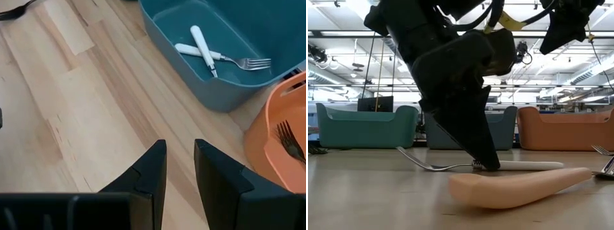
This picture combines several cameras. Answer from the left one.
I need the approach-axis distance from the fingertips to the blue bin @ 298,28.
25.2 cm
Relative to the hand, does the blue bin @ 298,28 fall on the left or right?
right
